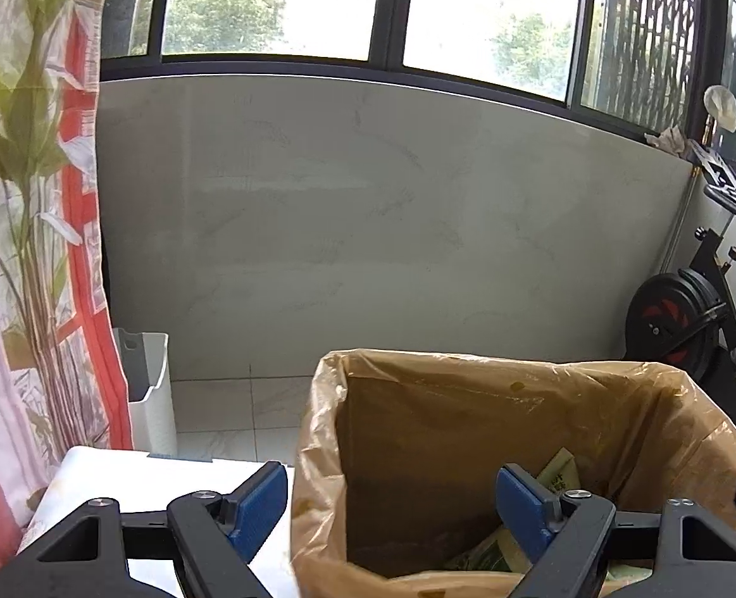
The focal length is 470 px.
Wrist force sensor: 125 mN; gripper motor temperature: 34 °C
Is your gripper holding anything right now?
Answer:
No, the gripper is open and there is nothing between its fingers.
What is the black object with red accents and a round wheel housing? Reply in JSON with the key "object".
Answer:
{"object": "exercise bike"}
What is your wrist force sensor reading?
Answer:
My wrist force sensor reads 125 mN.
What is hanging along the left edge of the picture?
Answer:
A floral curtain
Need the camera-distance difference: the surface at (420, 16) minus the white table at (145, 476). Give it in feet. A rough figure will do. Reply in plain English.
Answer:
From the viewpoint, the surface at (420, 16) is farther than the white table at (145, 476) by approximately 3 feet.
